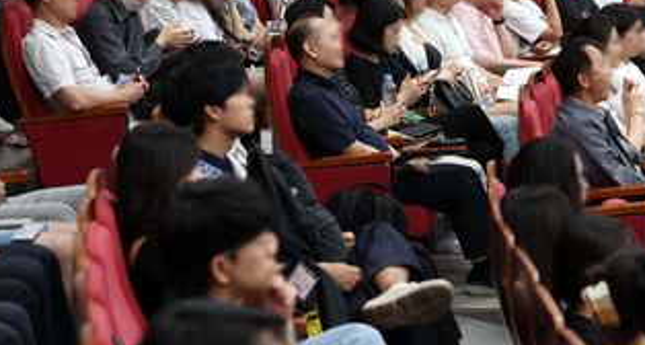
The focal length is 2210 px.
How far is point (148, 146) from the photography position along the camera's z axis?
439 centimetres

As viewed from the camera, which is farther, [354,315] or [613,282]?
[354,315]

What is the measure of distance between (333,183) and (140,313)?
219cm

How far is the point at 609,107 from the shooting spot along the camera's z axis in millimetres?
7252

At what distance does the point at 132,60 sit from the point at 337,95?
1168 millimetres

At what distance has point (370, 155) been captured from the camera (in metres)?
6.24

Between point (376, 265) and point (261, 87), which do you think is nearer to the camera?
point (376, 265)

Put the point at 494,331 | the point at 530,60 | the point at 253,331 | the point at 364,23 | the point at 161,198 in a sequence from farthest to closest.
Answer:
the point at 530,60
the point at 364,23
the point at 494,331
the point at 161,198
the point at 253,331

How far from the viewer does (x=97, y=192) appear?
176 inches

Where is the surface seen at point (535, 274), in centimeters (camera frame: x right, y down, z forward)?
(41, 20, 429)

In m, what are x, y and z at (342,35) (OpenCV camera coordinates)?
(0.06, -0.45, 7.30)

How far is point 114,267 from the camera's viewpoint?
13.0 ft

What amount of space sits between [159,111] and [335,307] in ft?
2.72

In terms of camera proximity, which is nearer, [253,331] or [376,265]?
[253,331]

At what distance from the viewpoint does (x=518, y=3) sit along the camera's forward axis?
968 cm

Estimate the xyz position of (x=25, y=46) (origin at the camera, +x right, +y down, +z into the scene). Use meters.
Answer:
(-0.89, -0.38, 6.66)

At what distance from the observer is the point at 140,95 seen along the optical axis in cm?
672

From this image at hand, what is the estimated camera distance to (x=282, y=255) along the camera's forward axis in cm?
498

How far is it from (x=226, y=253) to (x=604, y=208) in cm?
243

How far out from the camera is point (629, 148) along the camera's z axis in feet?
21.9

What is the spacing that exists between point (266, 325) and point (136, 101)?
4044 millimetres

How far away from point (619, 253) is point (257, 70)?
4269 mm

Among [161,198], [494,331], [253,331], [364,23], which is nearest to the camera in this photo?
[253,331]
